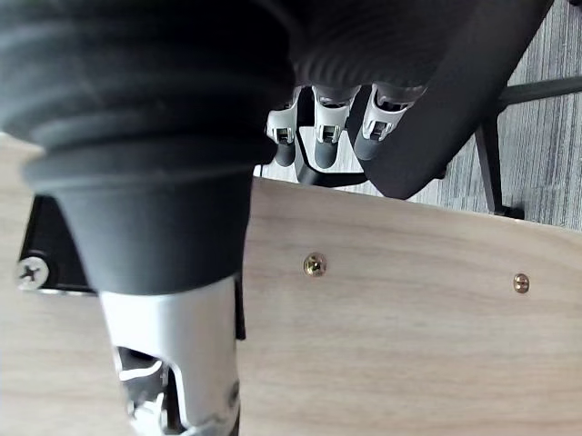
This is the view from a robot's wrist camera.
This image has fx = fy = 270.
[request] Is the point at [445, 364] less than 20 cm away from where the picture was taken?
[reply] yes
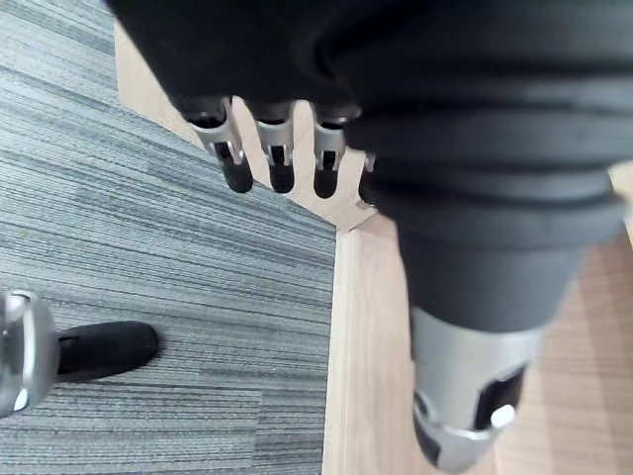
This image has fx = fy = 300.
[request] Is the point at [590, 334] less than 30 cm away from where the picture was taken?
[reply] no
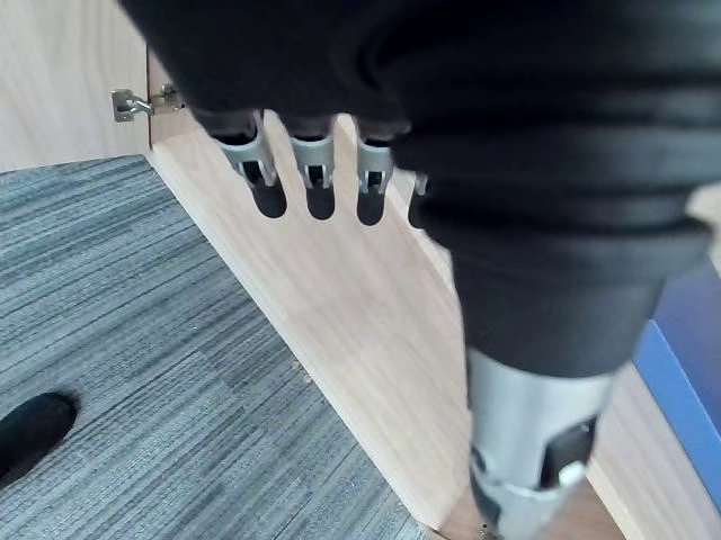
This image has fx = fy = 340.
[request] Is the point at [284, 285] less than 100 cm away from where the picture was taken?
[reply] yes
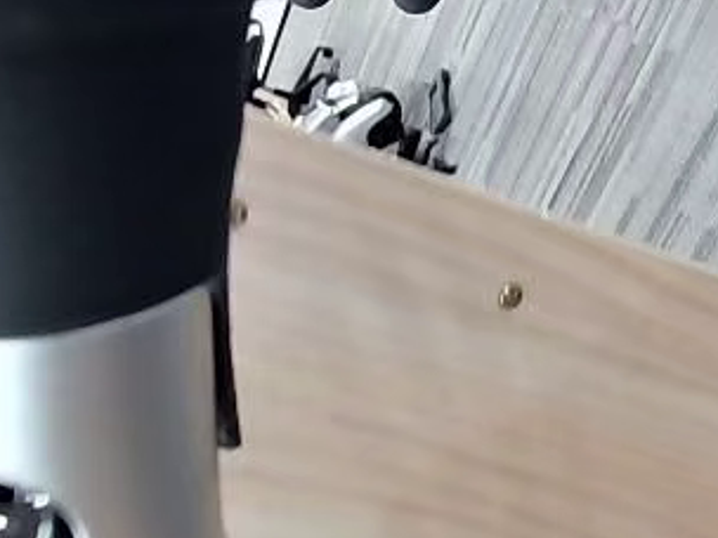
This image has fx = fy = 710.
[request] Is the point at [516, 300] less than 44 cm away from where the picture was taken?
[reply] yes
